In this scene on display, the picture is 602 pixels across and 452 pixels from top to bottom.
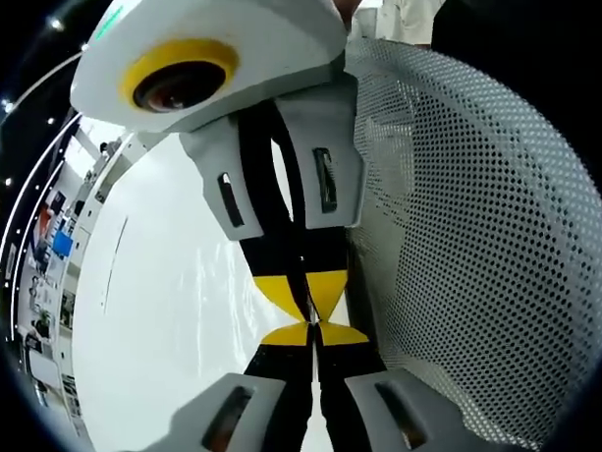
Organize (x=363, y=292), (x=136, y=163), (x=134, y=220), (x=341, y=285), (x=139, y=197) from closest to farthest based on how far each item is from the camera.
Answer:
1. (x=341, y=285)
2. (x=363, y=292)
3. (x=134, y=220)
4. (x=139, y=197)
5. (x=136, y=163)

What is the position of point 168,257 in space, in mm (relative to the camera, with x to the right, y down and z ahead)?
(-222, 53, 294)

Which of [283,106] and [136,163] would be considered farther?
[136,163]

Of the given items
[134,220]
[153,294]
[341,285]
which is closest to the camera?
[341,285]

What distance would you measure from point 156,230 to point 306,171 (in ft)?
1.325

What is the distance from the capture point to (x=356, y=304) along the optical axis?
175 millimetres

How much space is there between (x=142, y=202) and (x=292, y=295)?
22.78 inches

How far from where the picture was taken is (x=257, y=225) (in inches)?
3.72

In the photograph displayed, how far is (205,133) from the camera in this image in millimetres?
79

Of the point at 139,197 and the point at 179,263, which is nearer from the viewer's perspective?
the point at 179,263

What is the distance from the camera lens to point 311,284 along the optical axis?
10.4 centimetres

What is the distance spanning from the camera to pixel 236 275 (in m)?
0.230

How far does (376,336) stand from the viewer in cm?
15.3

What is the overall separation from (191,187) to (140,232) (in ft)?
0.590

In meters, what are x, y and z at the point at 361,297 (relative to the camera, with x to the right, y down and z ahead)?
(0.055, 0.065, 0.176)

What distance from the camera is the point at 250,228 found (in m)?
0.096

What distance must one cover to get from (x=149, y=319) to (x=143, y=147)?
3407mm

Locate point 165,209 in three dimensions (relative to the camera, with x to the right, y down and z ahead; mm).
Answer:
(-291, -34, 377)

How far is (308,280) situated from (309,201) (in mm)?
41

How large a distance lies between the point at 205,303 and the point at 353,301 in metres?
0.173

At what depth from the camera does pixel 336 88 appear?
0.063m

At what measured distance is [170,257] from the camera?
0.292m

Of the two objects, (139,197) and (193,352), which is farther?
(139,197)
